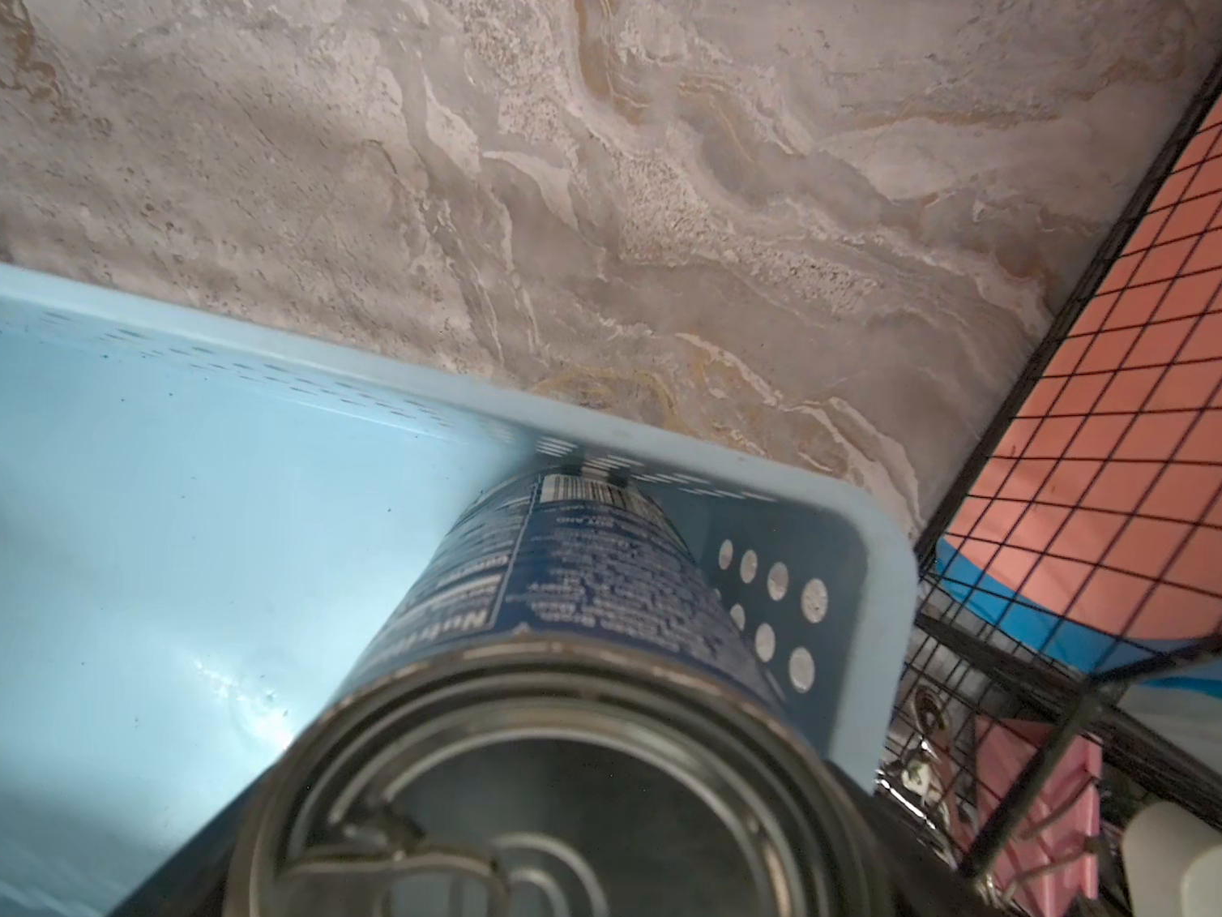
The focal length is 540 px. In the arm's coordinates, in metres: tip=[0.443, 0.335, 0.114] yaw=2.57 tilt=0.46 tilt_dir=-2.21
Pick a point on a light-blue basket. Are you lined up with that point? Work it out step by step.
Light-blue basket: pixel (140, 501)
Where the gripper would land: (556, 635)
Gap right in the picture ≈ -0.140 m
Gap up in the picture ≈ 0.043 m
Picture right, in the arm's axes = (cos(yaw), sin(yaw)) = (cos(2.57), sin(2.57)) = (-0.841, 0.541)
Picture up, in the arm's axes = (-sin(yaw), cos(yaw)) = (-0.541, -0.841)
Move = gap right × picture right + gap up × picture up = -0.140 × (-0.841, 0.541) + 0.043 × (-0.541, -0.841) = (0.094, -0.112) m
Goal = tip + move = (0.443, 0.335) + (0.094, -0.112) = (0.537, 0.223) m
Distance to move = √(0.094² + (-0.112)²) = 0.146 m
Lined up (within 0.02 m)? 0.146 ≥ 0.02, so no
